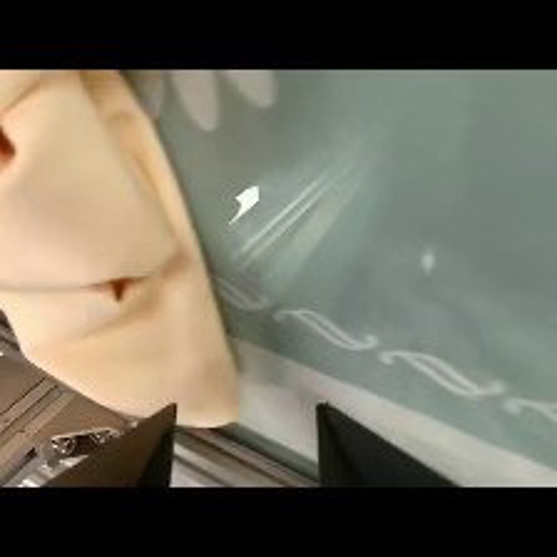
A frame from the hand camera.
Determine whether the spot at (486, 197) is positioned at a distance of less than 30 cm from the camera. yep
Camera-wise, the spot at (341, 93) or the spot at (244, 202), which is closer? spot at (341, 93)
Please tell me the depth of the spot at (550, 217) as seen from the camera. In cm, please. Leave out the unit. 13.9
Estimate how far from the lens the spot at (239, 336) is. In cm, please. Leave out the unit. 26.1
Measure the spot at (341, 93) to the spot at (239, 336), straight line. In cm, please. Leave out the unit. 13.6
